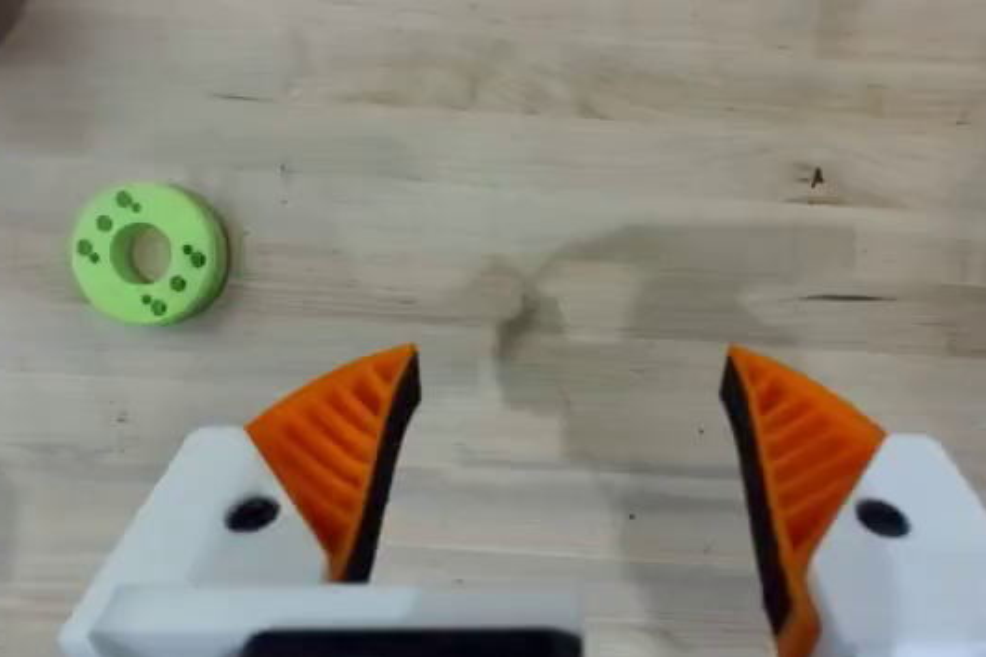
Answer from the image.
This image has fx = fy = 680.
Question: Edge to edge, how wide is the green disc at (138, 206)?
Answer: Approximately 9.3 cm.

